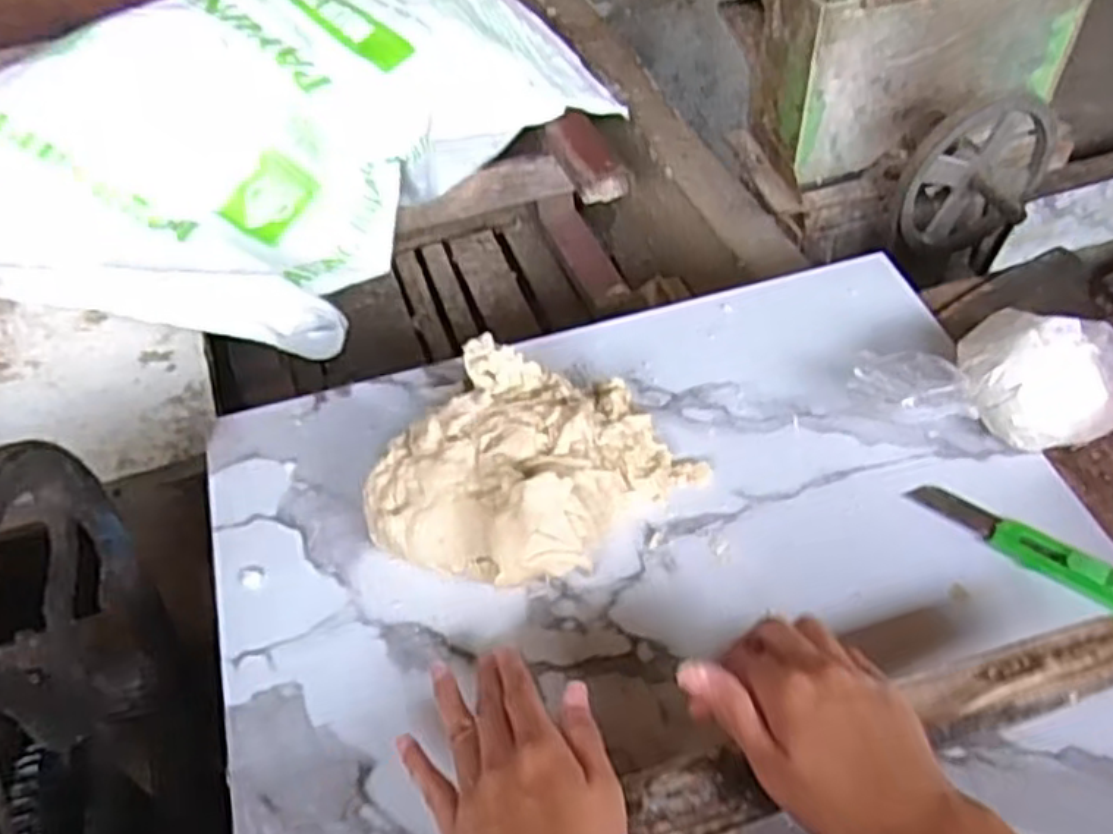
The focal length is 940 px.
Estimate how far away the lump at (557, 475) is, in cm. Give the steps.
Endpoints: (621, 378), (460, 578)
Real size ~ 14.8 cm
Size in the image = sqrt((621 - 460)**2 + (578 - 378)**2) = 257 px
Depth = focal length * real size / size in the image = 940 * 14.8 / 257 = 54.1 cm
